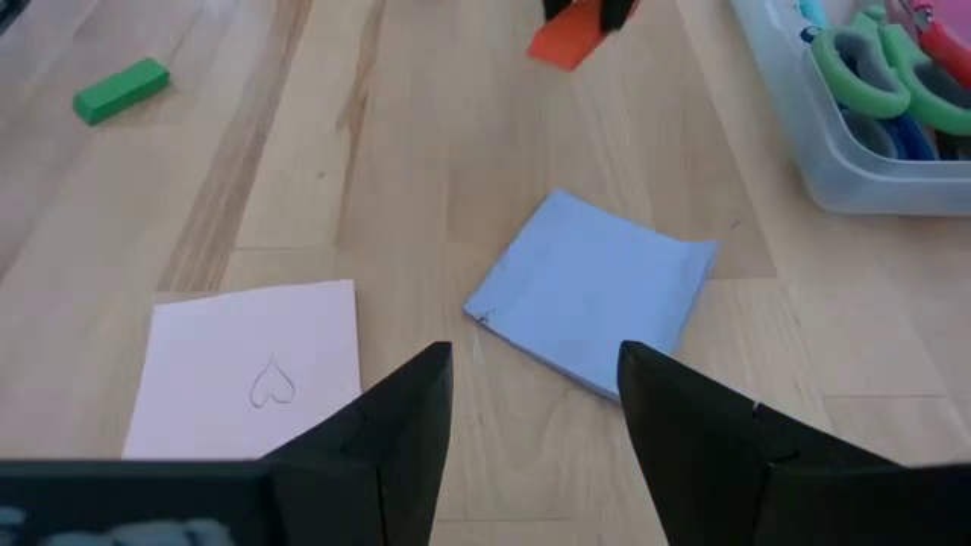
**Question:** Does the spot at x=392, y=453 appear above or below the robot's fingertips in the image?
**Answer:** The spot at x=392, y=453 appears below the robot's fingertips in the image.

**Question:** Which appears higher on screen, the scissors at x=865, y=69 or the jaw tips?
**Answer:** The scissors at x=865, y=69 is higher in the frame.

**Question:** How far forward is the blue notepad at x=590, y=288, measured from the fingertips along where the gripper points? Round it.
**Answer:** 9cm in the pointing direction.

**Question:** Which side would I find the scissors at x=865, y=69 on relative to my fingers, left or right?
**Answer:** Right, no doubt.

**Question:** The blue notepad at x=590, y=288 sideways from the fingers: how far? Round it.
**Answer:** About 3cm right, I think.

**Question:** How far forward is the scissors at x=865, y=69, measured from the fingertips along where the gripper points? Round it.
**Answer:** Roughly 14cm ahead of the tips.

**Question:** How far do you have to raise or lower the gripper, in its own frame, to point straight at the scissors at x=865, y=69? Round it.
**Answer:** It's 7cm up in the gripper's frame.

